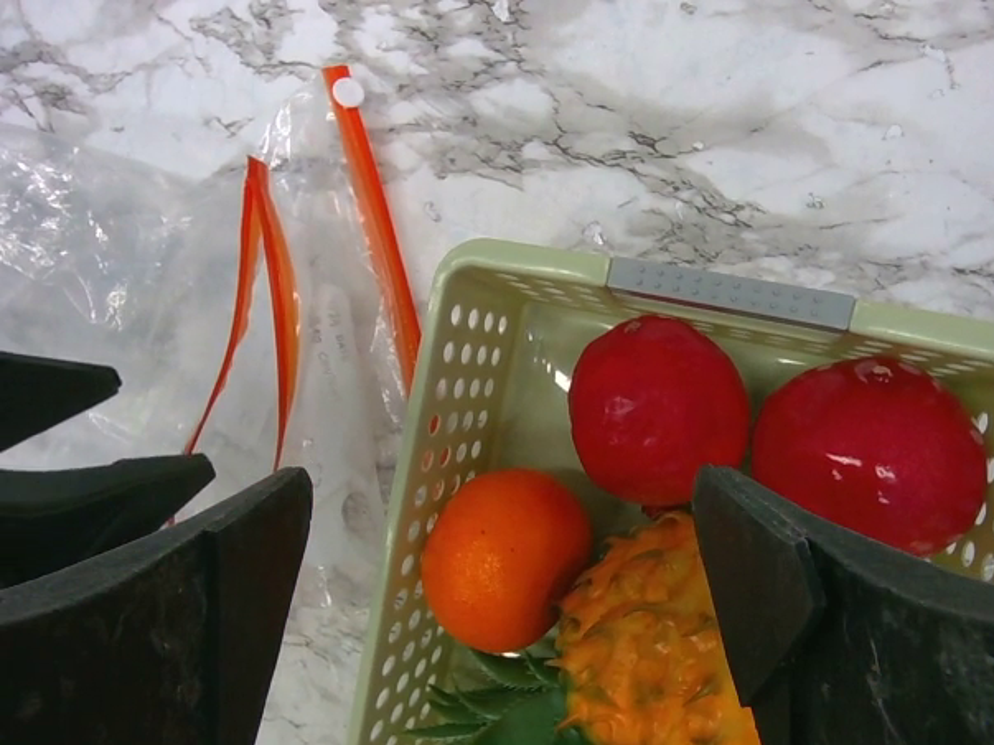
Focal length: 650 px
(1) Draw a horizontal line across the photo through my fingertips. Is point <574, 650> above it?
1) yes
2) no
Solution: 2) no
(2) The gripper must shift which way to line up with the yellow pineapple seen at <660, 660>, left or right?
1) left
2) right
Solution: 2) right
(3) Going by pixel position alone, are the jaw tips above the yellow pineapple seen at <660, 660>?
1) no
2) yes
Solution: 2) yes
